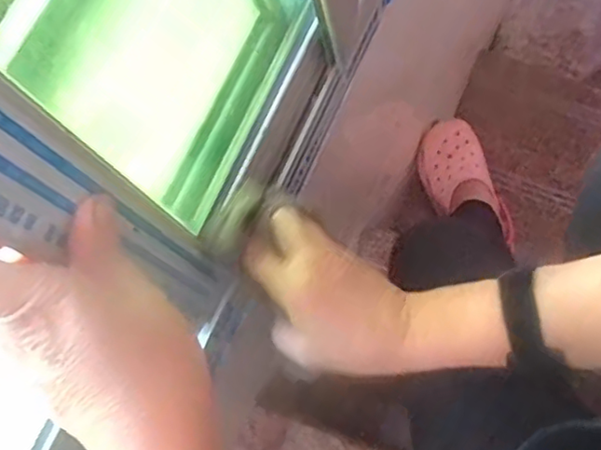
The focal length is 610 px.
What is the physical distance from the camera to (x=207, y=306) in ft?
1.526

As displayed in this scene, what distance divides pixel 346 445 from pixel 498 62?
88.9 cm

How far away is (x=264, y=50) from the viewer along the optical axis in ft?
1.547

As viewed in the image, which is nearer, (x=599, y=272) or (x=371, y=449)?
(x=599, y=272)

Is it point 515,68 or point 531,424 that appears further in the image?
point 515,68

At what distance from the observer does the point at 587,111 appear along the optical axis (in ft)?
3.799

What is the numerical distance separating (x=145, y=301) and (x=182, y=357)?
30 millimetres

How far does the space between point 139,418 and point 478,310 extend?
0.204 meters

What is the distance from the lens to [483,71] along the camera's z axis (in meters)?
1.200

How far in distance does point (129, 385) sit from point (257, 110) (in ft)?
0.809

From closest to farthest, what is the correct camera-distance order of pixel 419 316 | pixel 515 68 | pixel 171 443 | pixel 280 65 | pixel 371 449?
pixel 171 443
pixel 419 316
pixel 280 65
pixel 371 449
pixel 515 68

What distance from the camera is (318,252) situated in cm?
41.7

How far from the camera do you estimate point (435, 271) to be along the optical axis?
0.813 metres

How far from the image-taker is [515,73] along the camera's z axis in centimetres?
119.4

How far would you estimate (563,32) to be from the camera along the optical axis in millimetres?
1223

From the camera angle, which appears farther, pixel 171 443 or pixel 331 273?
pixel 331 273

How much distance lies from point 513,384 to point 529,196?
530 millimetres

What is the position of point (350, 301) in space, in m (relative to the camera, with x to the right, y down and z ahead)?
(0.034, 0.050, 0.401)

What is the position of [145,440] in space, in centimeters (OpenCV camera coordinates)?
(-6.2, 9.0, 26.5)

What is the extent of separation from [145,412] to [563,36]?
1.226m

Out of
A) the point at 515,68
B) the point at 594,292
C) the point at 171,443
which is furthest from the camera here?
the point at 515,68

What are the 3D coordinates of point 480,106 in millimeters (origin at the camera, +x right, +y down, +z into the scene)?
(356, -234, 1196)

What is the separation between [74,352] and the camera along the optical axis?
0.268 m
